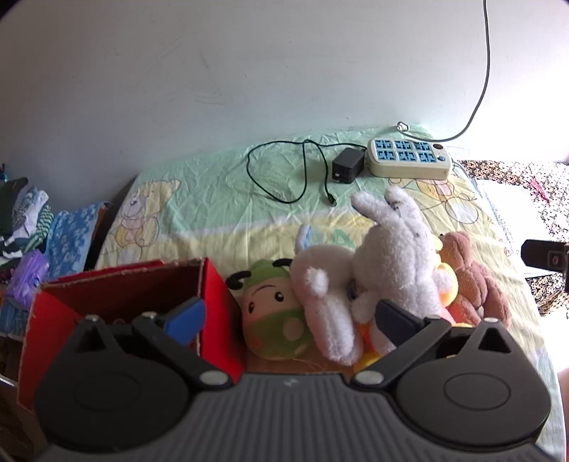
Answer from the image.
Of the open red cardboard box at (217, 284) and the point at (140, 255), the camera is closer to the open red cardboard box at (217, 284).
The point at (317, 227) has a depth from the camera of 42 centimeters.
The point at (105, 134) appears at a camera distance of 52 centimeters.
The point at (138, 247) appears at a camera distance of 44 centimeters.
Depth-wise, of the point at (445, 327) and the point at (254, 379), the nearer is the point at (254, 379).
The range from the camera to the point at (285, 195) is 48 centimeters.
The point at (445, 327) and the open red cardboard box at (217, 284) sit about 22 centimeters from each other.
